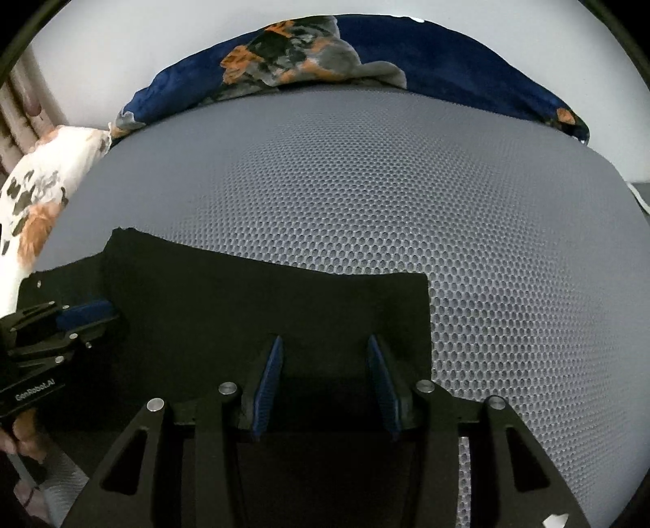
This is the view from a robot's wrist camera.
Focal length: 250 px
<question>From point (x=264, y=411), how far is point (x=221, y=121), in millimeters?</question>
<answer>374 millimeters.</answer>
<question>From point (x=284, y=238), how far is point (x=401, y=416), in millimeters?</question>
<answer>134 millimeters.</answer>
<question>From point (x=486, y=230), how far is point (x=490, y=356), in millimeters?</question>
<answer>91 millimeters.</answer>
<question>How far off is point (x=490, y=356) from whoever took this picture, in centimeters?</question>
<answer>11.2 centimeters.</answer>
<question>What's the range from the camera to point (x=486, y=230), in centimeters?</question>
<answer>15.1 centimeters.</answer>
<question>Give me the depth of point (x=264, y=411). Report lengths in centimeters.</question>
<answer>7.4 centimeters.</answer>
